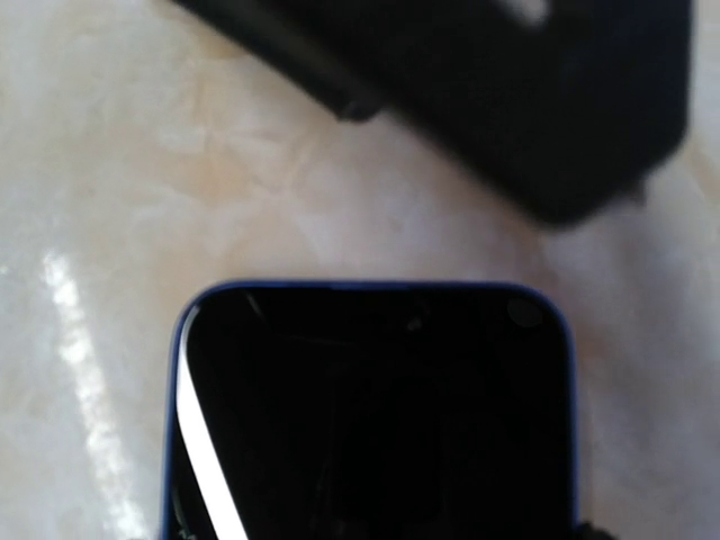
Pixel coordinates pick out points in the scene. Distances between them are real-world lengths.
d(the point at [180, 318], the point at [36, 308]): 1.4 inches
farther from lens, the point at [561, 348] or the point at [158, 171]: The point at [158, 171]
the point at [621, 233] / the point at [275, 181] distance: 3.0 inches
est. distance the point at [37, 182] to the point at [561, 348]: 4.5 inches
camera range to the point at [621, 233]: 4.7 inches
